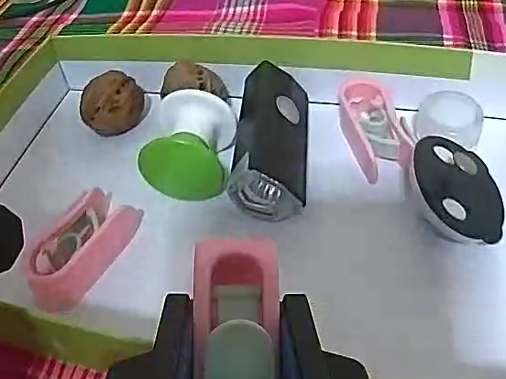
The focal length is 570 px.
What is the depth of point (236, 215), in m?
0.22
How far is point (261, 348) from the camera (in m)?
0.10
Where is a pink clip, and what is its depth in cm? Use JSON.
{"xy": [82, 244], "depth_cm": 20.0}
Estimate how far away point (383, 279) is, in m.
0.19
